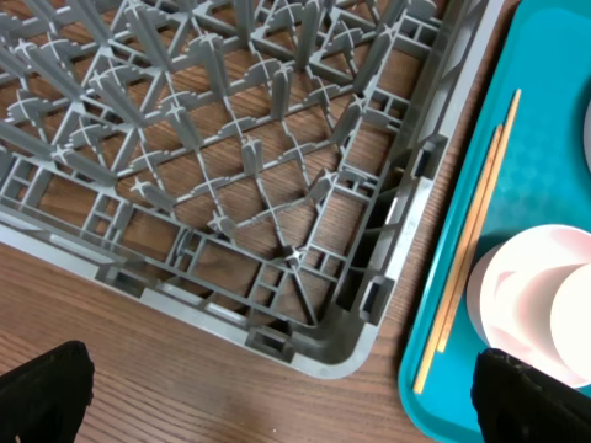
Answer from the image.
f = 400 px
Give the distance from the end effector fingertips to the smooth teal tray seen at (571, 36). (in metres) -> 0.430
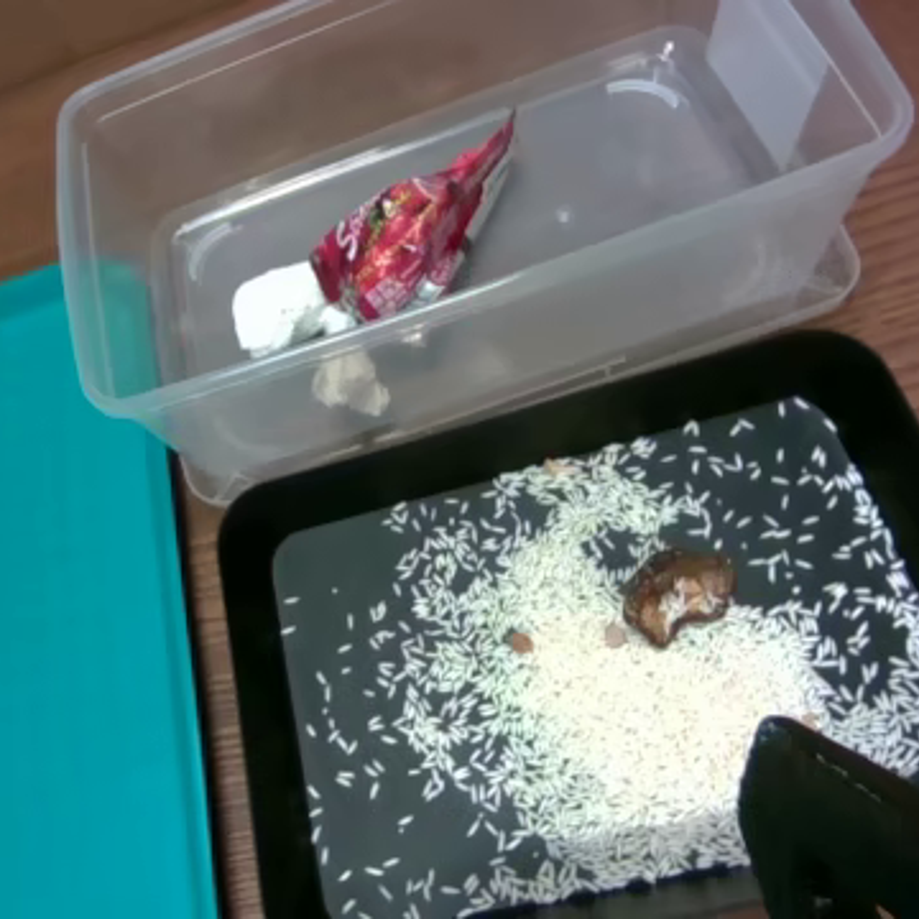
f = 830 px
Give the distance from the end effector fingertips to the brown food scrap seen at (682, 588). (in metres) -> 0.256
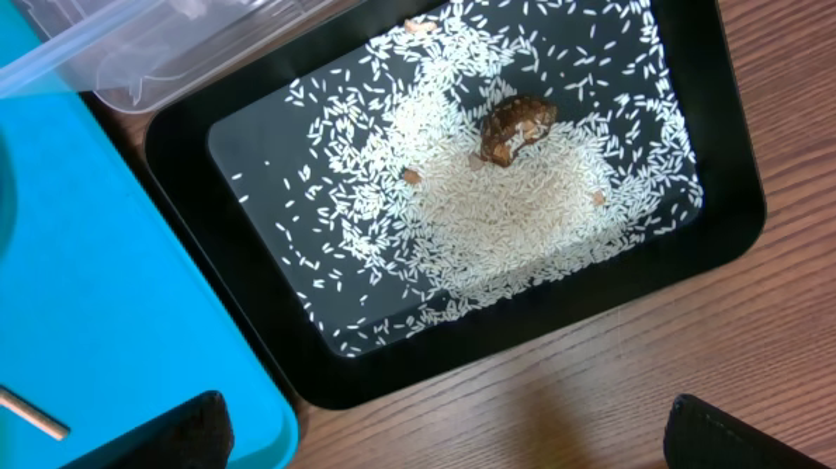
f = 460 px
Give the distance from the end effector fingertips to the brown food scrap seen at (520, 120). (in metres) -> 0.173
